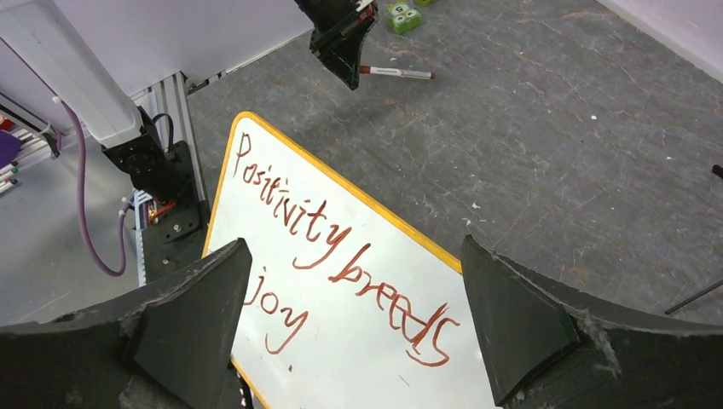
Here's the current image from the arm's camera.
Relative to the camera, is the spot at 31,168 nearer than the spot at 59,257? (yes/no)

No

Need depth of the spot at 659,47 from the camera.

Around 51.0 centimetres.

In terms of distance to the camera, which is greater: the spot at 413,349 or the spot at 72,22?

The spot at 72,22 is the more distant one.

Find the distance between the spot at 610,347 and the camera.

6.0 centimetres or so.

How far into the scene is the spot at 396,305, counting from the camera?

The depth is 27.7 centimetres.

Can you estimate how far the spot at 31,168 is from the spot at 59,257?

Close to 27.5 centimetres.

